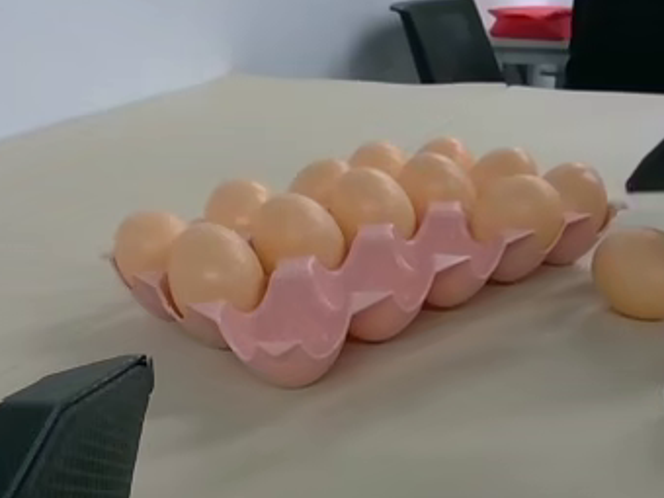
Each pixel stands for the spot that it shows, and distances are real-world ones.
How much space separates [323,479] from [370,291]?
0.085 metres

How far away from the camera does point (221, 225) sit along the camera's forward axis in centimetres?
35.4

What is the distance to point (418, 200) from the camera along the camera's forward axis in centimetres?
36.7

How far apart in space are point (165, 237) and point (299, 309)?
0.239 ft

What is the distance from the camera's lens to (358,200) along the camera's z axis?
0.346m

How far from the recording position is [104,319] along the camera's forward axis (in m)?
0.366

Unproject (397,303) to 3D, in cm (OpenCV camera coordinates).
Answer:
(2.6, 2.2, 30.3)

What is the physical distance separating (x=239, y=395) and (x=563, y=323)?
0.482 ft

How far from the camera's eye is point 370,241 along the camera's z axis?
0.316m

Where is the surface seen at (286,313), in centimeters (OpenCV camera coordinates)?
(-1.8, 2.5, 29.4)

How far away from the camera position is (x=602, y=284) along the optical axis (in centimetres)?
33.9

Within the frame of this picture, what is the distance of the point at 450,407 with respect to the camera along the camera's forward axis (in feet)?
0.914

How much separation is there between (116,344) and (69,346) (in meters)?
0.021

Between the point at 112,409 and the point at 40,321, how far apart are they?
0.993ft

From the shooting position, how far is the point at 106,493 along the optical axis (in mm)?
84

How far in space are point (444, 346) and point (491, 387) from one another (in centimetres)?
3.6

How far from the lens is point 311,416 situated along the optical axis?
0.278 meters

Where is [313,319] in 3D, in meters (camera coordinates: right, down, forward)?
(-0.007, 0.027, 0.291)
